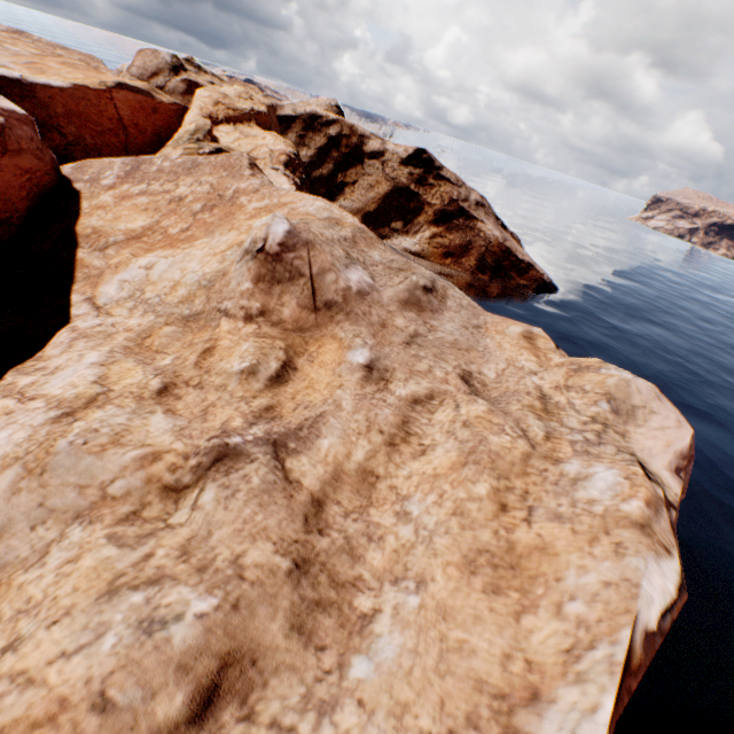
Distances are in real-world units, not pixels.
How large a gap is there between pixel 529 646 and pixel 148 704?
225 inches

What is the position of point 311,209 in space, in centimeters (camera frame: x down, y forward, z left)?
(-669, 1557, 236)

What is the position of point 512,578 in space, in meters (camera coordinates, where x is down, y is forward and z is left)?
(3.97, 6.89, -2.72)

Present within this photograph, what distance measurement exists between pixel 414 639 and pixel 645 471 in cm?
649

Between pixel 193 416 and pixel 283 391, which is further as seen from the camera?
pixel 283 391

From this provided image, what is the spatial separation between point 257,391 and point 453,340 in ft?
21.8

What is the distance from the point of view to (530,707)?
5.47 meters

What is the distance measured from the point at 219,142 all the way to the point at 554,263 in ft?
157

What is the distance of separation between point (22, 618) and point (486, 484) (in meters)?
8.58

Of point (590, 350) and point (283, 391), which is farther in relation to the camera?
point (590, 350)

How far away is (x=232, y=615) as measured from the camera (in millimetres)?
5789

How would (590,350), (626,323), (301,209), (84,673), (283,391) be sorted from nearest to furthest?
1. (84,673)
2. (283,391)
3. (301,209)
4. (590,350)
5. (626,323)

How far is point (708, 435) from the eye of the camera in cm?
2580

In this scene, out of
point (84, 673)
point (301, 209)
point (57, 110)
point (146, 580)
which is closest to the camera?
point (84, 673)

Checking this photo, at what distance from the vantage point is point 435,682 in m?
5.64

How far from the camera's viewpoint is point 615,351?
33.6 m

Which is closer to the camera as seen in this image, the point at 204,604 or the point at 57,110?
the point at 204,604

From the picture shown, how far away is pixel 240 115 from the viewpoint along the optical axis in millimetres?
31578

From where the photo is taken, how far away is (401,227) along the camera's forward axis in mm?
40875

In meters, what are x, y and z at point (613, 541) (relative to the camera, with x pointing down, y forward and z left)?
(3.34, 7.01, -4.70)

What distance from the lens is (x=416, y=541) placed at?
7.54 m

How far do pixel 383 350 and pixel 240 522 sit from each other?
20.7 feet

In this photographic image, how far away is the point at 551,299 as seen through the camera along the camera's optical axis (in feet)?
133
